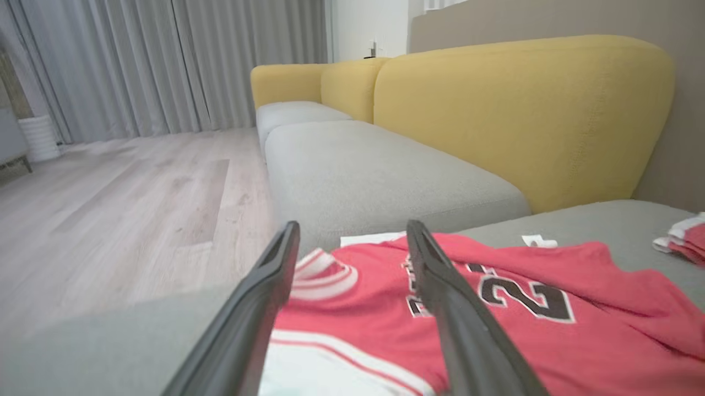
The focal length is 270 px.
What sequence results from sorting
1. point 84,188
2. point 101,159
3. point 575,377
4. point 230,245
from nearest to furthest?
point 575,377 < point 230,245 < point 84,188 < point 101,159

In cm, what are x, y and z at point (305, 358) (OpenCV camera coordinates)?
(-3.9, 12.3, 22.0)

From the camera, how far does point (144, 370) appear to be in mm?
220

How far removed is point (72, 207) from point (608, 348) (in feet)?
6.580

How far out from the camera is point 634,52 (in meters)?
0.503

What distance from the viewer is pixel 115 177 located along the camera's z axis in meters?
1.716

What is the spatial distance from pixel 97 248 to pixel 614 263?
1.493 metres

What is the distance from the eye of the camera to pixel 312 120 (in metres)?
1.492

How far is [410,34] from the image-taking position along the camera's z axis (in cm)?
160.6

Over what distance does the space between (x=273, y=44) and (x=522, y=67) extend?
3056mm

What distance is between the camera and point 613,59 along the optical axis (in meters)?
0.510

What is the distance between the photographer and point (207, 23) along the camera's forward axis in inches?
105.54

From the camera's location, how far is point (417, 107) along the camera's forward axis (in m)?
1.102

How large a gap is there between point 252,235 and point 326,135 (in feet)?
1.641

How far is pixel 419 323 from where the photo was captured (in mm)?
244

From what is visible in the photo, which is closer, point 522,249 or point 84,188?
point 522,249

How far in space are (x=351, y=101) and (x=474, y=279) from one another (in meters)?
1.673

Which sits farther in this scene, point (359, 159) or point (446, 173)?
point (359, 159)

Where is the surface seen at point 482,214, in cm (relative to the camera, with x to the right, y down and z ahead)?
(28.0, 0.8, 58.3)

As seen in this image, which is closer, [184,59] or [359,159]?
[359,159]

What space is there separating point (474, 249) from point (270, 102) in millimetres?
2541

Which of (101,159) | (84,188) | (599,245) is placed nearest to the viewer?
(599,245)

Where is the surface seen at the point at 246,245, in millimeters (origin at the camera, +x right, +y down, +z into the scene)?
(-408, 135, 1027)
